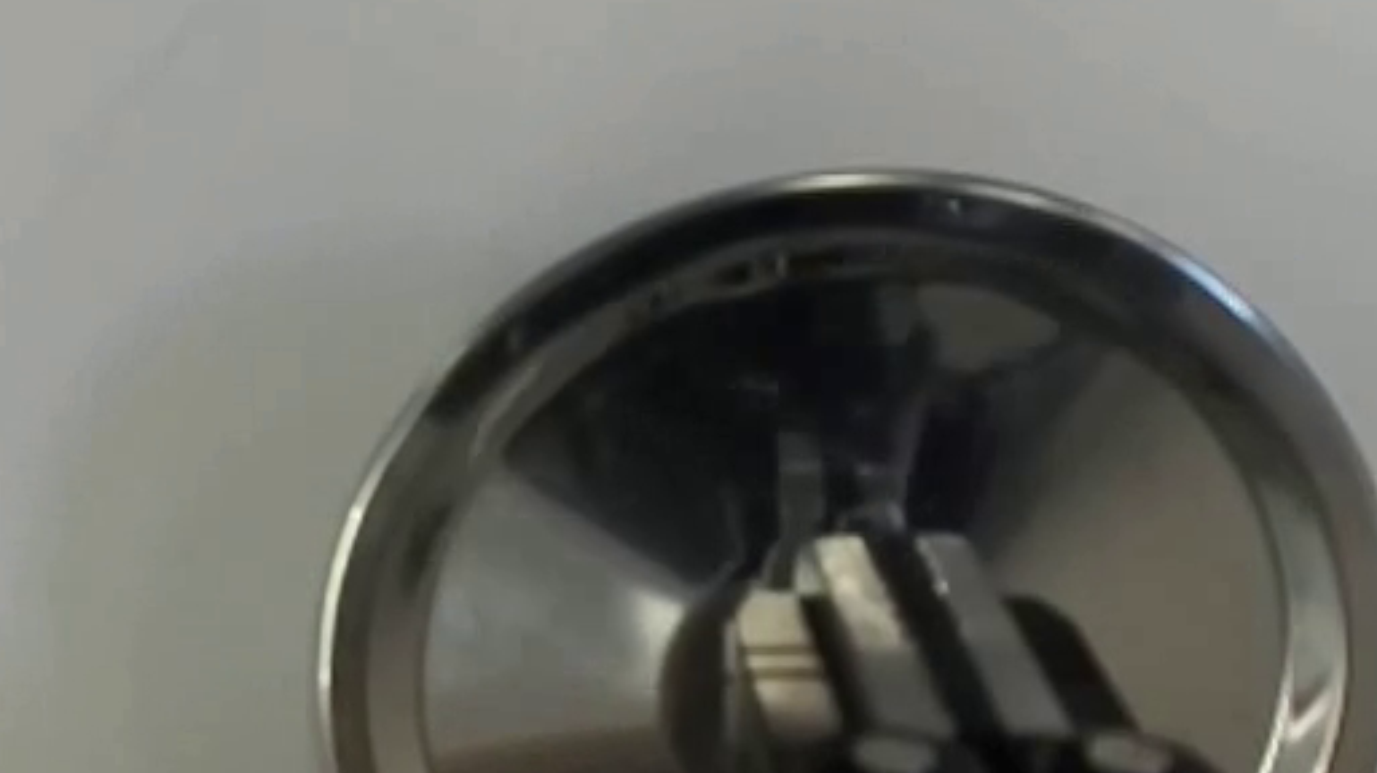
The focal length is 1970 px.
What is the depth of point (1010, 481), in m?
0.19
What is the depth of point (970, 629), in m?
0.15
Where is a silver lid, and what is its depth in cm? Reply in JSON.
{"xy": [860, 350], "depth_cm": 18.7}
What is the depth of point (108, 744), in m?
0.22
